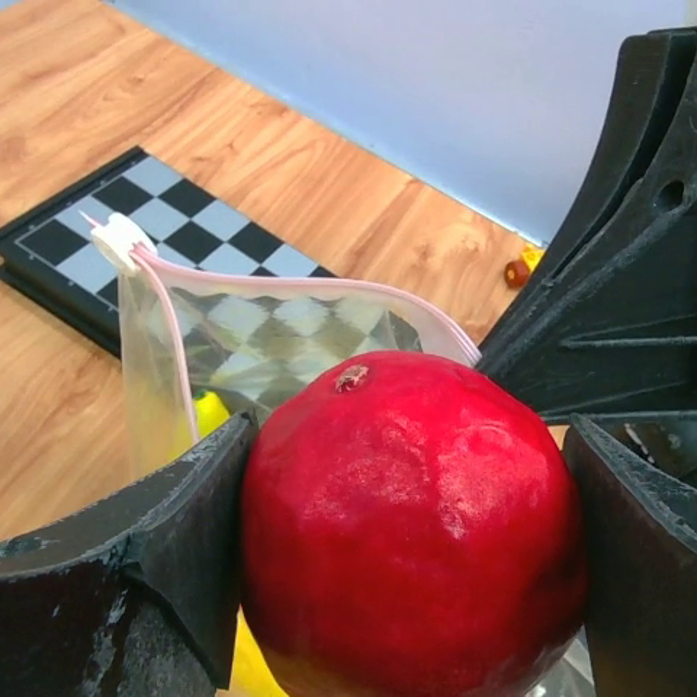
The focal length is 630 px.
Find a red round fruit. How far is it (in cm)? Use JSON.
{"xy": [414, 584], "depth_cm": 9.8}
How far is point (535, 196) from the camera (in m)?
0.759
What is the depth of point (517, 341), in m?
0.168
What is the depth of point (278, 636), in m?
0.105
